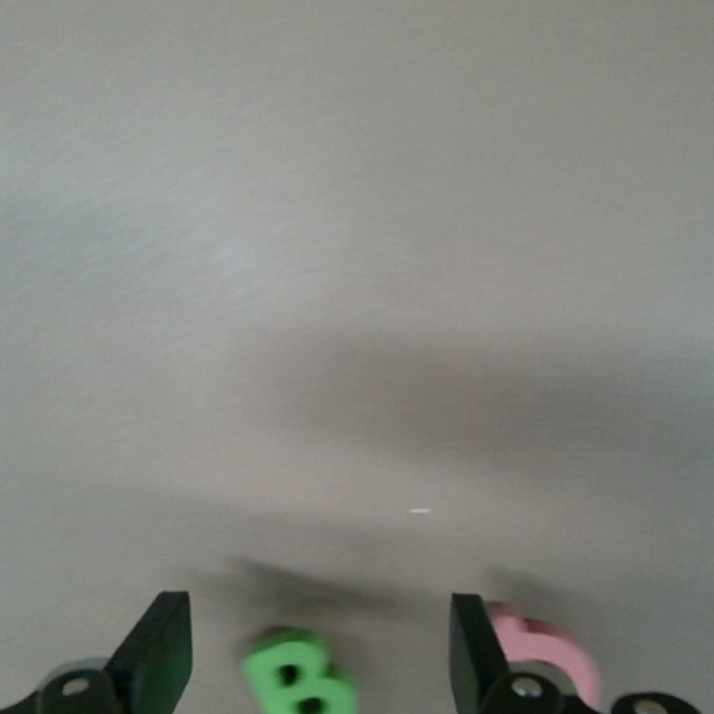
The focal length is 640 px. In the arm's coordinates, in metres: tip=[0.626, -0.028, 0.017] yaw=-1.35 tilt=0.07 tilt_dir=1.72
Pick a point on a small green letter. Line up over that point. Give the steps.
Small green letter: at (307, 699)
Spot straight below the gripper: (328, 608)
Offset right in the picture ~ -0.006 m
Offset up in the picture ~ -0.028 m
Picture right, in the arm's axes = (cos(yaw), sin(yaw)) = (cos(-1.35), sin(-1.35)) = (0.219, -0.976)
Picture up, in the arm's axes = (-sin(yaw), cos(yaw)) = (0.976, 0.219)
Move = offset right * picture right + offset up * picture up = -0.006 * (0.219, -0.976) + (-0.028) * (0.976, 0.219) = (-0.029, 0.000) m
Target = tip + move = (0.626, -0.028) + (-0.029, 0.000) = (0.597, -0.028) m
Distance to move = sqrt((-0.029)**2 + 0.000**2) = 0.029 m
Lined up before the move (within 0.02 m)? 0.029 >= 0.02, so no
